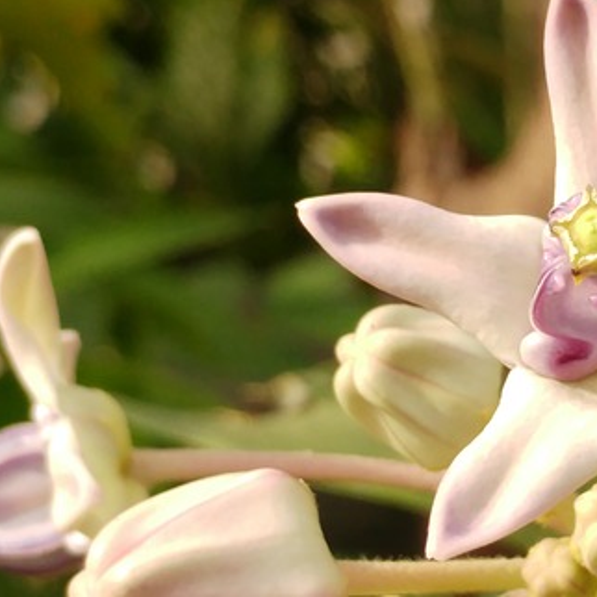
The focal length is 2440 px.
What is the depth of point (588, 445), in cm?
15.7
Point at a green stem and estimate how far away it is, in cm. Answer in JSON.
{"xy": [277, 460], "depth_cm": 18.0}
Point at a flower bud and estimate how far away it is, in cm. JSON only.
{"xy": [418, 382], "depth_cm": 17.0}
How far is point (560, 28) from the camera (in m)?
0.164
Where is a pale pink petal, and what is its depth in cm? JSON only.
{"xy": [438, 260], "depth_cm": 16.3}
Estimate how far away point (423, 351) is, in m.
0.170
